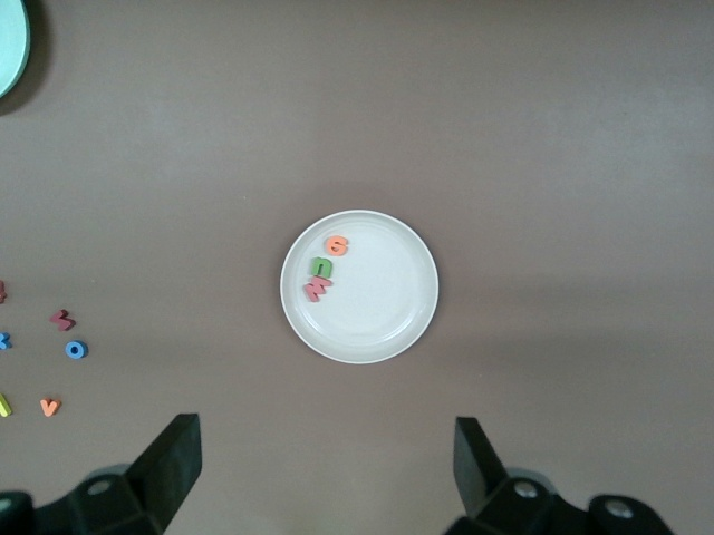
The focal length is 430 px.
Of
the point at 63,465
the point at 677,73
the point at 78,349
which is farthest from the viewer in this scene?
the point at 63,465

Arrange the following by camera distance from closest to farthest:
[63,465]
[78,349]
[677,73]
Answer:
1. [677,73]
2. [78,349]
3. [63,465]

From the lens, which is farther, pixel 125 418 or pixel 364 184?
pixel 125 418

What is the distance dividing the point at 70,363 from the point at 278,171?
1.315ft

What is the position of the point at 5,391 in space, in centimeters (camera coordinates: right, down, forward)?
(-50.6, 17.5, 61.1)

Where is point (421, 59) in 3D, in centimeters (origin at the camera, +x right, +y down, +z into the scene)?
(7.4, -25.2, 51.6)

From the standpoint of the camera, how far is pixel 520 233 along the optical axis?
0.55 m

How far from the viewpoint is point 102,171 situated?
55.0 centimetres

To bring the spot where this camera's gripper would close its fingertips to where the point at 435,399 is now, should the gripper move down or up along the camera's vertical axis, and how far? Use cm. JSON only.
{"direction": "down", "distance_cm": 12.0}

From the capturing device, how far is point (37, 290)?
0.58 meters

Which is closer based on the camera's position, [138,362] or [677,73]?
[677,73]

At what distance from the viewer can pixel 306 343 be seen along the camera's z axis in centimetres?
58.4

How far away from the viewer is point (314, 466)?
0.62 m

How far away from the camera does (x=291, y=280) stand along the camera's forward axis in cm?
55.2

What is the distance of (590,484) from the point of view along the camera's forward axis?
23.99 inches

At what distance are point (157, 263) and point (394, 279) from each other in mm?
313

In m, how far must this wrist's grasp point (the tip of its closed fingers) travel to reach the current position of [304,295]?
0.41

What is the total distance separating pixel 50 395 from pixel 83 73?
0.44 m

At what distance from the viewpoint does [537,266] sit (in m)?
0.56

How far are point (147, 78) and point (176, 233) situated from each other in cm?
19.3

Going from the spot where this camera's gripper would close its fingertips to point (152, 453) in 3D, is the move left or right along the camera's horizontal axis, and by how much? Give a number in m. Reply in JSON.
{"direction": "left", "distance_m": 0.048}

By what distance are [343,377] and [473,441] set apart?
0.48 m

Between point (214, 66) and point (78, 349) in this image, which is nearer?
point (214, 66)

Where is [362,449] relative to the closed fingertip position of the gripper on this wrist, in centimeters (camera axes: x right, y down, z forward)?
(1.4, 19.7, 44.7)

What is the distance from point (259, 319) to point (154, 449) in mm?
463

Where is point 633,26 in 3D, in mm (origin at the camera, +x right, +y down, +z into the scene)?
(322, -287, 504)

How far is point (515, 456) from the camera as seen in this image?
0.60 meters
